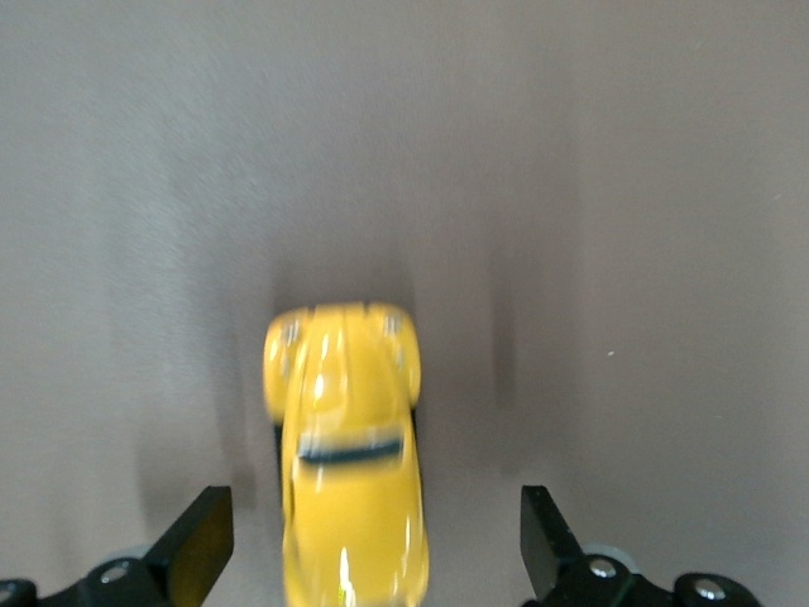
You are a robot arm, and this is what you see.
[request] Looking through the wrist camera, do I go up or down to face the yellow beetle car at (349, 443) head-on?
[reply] It's up.
